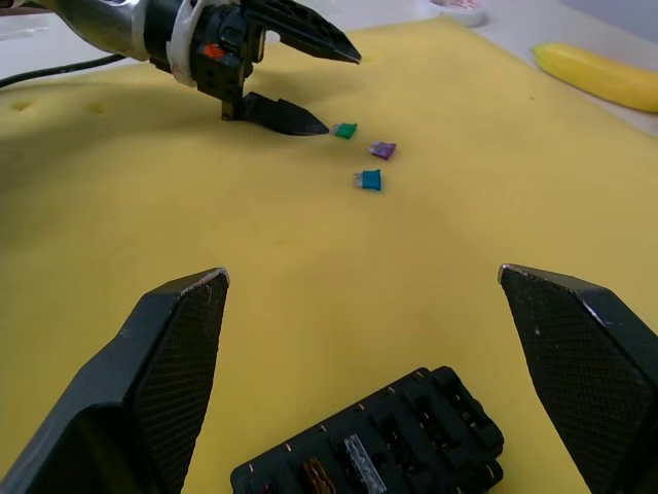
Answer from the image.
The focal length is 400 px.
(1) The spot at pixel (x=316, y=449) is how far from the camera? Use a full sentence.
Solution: The z-distance from the camera to the spot at pixel (x=316, y=449) is 13.6 centimetres.
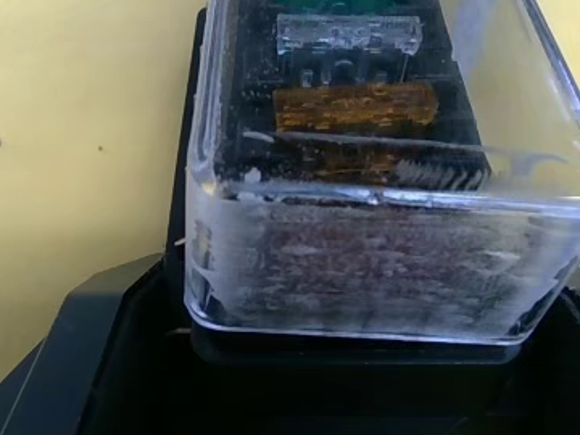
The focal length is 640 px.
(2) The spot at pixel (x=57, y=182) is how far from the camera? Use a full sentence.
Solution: The z-distance from the camera to the spot at pixel (x=57, y=182) is 11.8 centimetres.
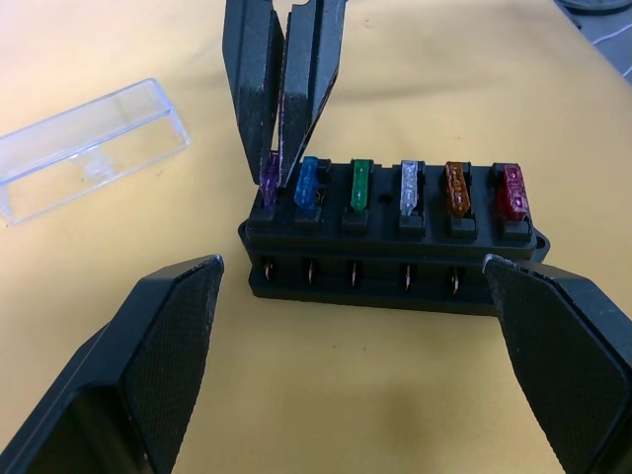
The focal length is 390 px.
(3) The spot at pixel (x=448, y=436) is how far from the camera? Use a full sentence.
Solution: The z-distance from the camera to the spot at pixel (x=448, y=436) is 10.9 centimetres.
